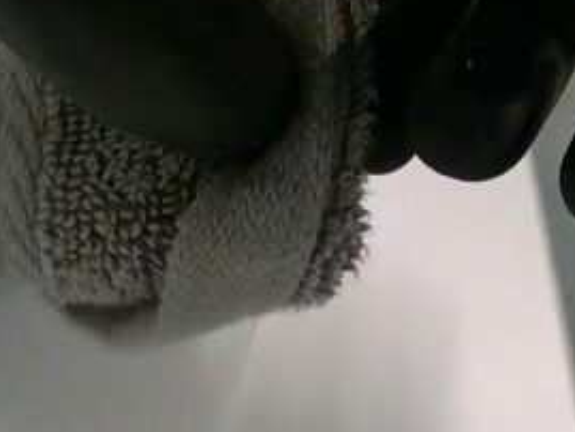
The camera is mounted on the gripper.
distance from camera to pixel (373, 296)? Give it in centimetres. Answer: approximately 34.8 cm
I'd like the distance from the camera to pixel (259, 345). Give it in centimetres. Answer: approximately 30.2 cm
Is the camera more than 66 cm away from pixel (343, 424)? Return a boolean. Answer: false
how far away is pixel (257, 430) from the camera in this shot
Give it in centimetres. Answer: approximately 27.8 cm
